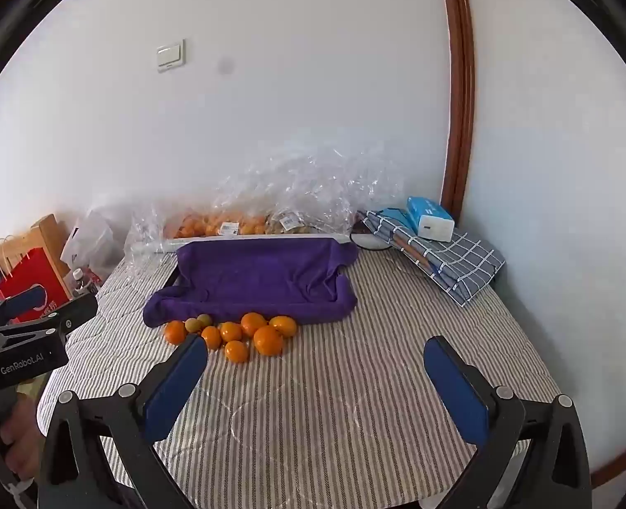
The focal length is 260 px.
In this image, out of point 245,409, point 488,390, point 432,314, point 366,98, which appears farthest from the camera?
point 366,98

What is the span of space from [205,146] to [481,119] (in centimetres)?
75.7

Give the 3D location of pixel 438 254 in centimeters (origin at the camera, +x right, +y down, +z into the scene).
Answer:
(24.9, -0.1, 46.2)

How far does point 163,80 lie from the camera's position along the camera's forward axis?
1.591 ft

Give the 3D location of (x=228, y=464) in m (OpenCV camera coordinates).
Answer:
(-0.096, 0.235, 0.202)

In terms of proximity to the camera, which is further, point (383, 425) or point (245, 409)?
point (245, 409)

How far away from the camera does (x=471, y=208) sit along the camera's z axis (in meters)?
0.63

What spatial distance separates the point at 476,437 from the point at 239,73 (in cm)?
73.6

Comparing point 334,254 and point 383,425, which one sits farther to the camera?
point 334,254

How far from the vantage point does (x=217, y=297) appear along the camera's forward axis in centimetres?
43.8

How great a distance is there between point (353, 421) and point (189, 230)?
1.938ft

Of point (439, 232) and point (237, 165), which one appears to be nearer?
point (439, 232)

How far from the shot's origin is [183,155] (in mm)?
605

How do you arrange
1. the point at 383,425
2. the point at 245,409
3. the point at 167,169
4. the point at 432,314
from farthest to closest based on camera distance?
the point at 167,169 → the point at 432,314 → the point at 245,409 → the point at 383,425

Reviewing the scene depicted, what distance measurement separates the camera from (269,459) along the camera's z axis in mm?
214

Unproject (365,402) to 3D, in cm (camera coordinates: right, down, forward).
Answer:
(6.5, 18.4, 27.6)

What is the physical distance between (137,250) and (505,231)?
885 mm

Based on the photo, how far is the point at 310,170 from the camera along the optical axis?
0.62m

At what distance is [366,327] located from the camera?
0.39 meters

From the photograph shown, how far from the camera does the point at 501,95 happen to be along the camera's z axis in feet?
1.32

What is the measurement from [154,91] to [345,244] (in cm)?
67.2

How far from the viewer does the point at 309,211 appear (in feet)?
1.96

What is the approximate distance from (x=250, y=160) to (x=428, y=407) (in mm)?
662
